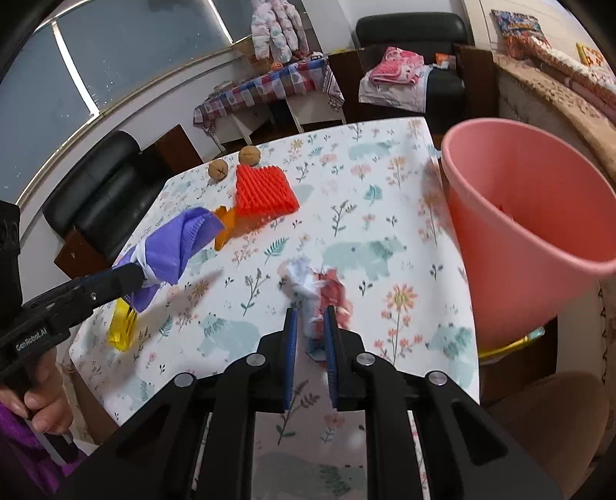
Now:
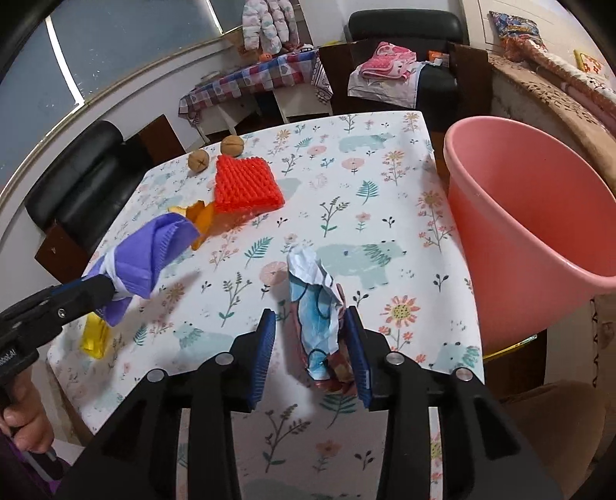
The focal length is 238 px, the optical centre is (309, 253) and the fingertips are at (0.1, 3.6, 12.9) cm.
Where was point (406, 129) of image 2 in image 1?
[410, 136]
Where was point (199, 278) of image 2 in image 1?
[222, 275]
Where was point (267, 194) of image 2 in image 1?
[283, 199]
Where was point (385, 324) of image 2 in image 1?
[386, 309]
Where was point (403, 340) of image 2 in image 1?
[402, 323]
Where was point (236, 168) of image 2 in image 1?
[255, 176]
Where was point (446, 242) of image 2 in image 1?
[441, 237]
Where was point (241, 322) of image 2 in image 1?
[261, 311]
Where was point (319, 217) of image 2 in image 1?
[330, 219]
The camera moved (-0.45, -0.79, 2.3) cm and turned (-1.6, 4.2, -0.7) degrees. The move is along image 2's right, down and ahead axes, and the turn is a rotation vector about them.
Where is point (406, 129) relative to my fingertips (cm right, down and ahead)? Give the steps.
Match in image 1: (410, 136)
Lens distortion: large, but it has little effect on this depth
With the camera's turn undone = (410, 136) rotated by (1.6, -4.2, 0.7) degrees = (393, 132)
Parallax in x = 393 - 406 = -13 px
Pixels from centre = 393 - 309 = 84 px
Depth = (focal length * move right - pixels from centre * move ahead) / parallax = (238 * (-0.45) - 84 * 2.3) / (-13) = (-107.1 - 193.2) / (-13) = -300.3 / (-13) = 23.1 cm
Right of the camera: about 11.3 cm
Down from the camera: about -14.3 cm
From the fingertips = (right, down, depth) - fingertips = (11.3, -14.3, 23.1) - (0.1, 3.6, 12.9) = (11.2, -17.9, 10.2) cm
Between the fingers? no
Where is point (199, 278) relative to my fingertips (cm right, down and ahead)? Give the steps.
Match in image 1: (222, 275)
Lens distortion: too large to triangulate
Estimated depth: about 19.0 cm
Right of the camera: about -9.5 cm
Down from the camera: about 2.1 cm
From the fingertips = (right, down, depth) - fingertips = (-9.5, 2.1, 19.0) - (0.1, 3.6, 12.9) = (-9.6, -1.5, 6.1) cm
Between the fingers? no
